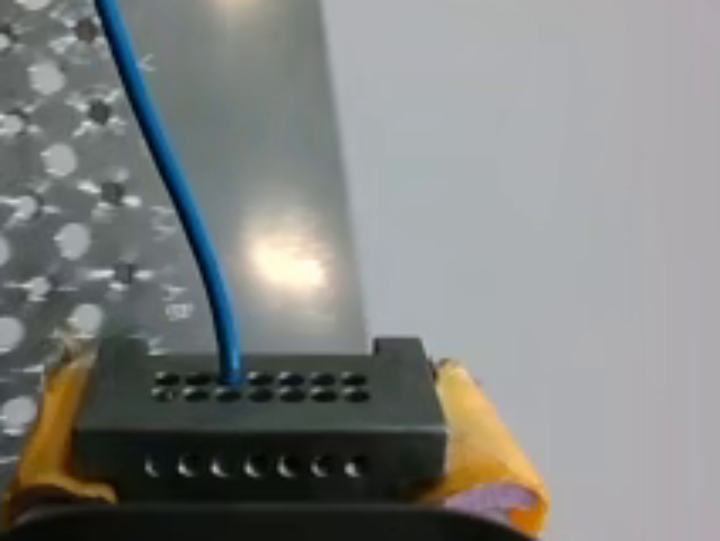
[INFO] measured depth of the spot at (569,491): 31 centimetres
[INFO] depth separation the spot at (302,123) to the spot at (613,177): 5 centimetres
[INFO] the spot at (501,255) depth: 29 centimetres
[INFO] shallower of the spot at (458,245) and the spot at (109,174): the spot at (109,174)
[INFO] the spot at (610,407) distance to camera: 31 centimetres
